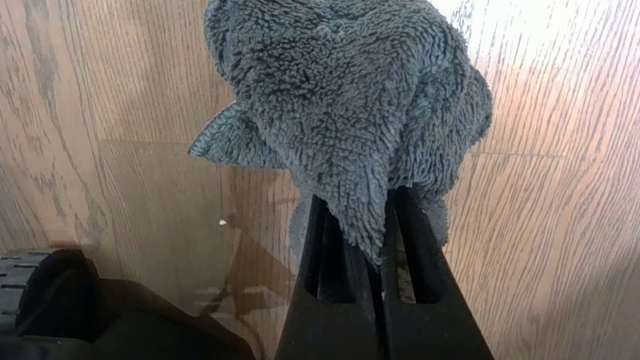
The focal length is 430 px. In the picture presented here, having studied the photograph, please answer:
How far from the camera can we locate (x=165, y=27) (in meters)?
0.42

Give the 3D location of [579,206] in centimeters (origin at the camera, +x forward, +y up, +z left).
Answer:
(48.8, -3.0, -29.7)

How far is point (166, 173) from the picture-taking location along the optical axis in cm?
48.3

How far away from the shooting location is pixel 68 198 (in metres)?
0.50

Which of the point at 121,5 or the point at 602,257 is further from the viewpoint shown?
the point at 602,257

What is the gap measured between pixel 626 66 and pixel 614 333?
347 mm

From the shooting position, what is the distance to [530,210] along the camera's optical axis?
493 mm

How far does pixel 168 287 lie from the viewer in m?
0.55

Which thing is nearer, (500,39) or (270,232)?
(500,39)

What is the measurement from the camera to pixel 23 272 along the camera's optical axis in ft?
1.42

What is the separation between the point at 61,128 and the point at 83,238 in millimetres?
136

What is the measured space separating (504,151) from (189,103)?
1.112ft

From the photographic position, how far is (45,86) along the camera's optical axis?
0.45m

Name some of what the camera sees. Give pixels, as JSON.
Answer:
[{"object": "cloth", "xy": [345, 89]}]

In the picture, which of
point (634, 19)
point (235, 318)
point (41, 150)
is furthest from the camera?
point (235, 318)

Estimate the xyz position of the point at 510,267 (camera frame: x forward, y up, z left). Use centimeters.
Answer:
(52.5, -10.6, -23.4)

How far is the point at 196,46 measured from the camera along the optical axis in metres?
0.43

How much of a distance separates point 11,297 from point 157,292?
6.41 inches
